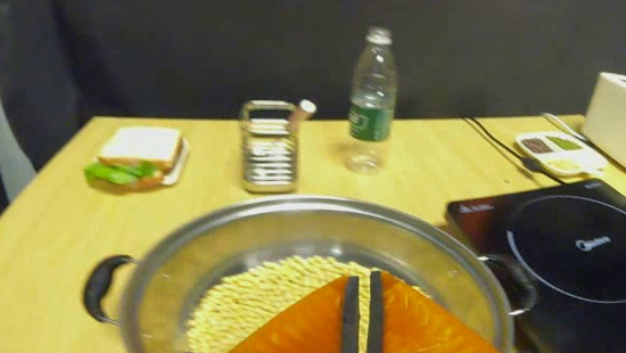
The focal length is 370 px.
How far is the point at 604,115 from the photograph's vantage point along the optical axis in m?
0.552

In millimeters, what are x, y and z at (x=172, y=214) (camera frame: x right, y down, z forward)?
(-175, 60, 432)

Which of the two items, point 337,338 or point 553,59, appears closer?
point 337,338

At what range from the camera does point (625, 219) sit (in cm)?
33.4

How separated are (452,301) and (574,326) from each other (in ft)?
0.375

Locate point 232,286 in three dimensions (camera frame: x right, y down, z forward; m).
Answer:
(-0.074, 0.116, 0.316)

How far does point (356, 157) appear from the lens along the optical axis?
1.791 feet

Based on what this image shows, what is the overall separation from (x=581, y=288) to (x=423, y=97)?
63.5 cm

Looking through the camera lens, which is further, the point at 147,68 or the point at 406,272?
the point at 147,68

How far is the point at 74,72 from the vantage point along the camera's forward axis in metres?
0.691

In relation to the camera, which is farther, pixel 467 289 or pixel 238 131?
pixel 238 131

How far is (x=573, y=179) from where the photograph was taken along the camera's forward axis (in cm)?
49.4

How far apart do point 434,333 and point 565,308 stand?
234mm

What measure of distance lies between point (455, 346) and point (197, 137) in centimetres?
58.9

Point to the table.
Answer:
(15, 278)

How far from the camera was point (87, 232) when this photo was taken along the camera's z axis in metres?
0.373

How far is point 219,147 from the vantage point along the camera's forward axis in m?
0.594

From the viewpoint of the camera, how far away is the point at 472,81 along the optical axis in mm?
775
